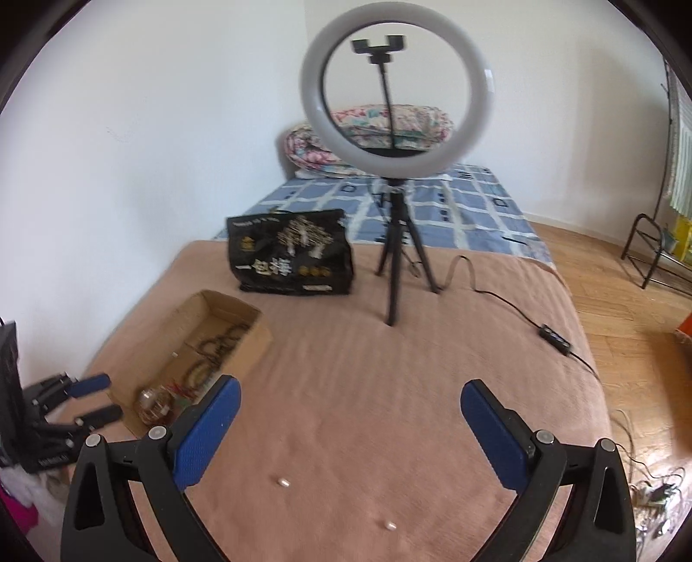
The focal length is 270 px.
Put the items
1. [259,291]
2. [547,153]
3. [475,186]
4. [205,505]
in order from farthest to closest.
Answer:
[547,153] > [475,186] > [259,291] > [205,505]

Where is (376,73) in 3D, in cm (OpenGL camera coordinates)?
(15.2, 125.0, -106.5)

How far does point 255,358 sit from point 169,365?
0.567ft

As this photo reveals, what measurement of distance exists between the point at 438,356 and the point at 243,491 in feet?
1.034

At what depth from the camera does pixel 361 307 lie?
0.452 m

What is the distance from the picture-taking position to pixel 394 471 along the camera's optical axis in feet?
0.809

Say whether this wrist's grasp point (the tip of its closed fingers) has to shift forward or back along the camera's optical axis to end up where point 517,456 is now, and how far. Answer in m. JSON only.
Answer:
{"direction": "back", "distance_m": 0.072}

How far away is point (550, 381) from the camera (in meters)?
0.293

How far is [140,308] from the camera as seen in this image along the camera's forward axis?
0.495m

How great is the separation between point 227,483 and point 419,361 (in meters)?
0.303

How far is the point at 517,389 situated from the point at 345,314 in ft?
0.967

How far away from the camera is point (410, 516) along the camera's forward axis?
20.4 cm

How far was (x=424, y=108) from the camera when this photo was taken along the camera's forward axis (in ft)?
2.701

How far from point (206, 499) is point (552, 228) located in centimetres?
199.5

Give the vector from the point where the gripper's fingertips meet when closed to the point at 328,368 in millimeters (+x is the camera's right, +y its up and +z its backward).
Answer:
(-28, -59, -234)

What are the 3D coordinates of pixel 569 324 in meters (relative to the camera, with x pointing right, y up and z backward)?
(0.414, -0.045, -0.368)

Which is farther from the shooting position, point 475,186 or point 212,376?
point 475,186

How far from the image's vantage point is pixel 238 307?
39.8 centimetres

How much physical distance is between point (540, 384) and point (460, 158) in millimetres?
323

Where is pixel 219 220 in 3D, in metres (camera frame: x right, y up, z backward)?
(-0.432, 0.268, -0.792)

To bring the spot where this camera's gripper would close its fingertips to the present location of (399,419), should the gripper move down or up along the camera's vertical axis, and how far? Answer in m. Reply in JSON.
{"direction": "down", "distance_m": 0.107}

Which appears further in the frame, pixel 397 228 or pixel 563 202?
pixel 563 202

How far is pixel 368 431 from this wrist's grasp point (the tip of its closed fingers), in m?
0.199

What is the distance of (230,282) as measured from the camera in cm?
54.0

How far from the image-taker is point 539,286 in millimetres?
444

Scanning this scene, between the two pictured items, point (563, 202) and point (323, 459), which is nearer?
point (323, 459)

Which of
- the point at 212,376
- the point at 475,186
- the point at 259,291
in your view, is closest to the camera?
the point at 212,376
